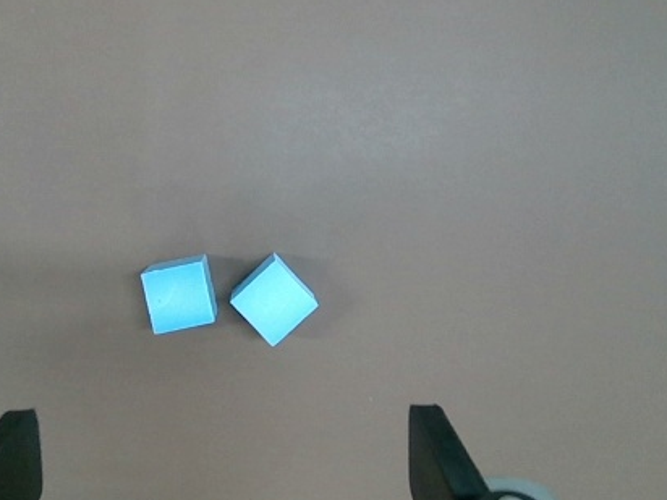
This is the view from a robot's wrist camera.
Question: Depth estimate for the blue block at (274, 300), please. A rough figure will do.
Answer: 24 inches

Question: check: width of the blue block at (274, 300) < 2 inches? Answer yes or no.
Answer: No

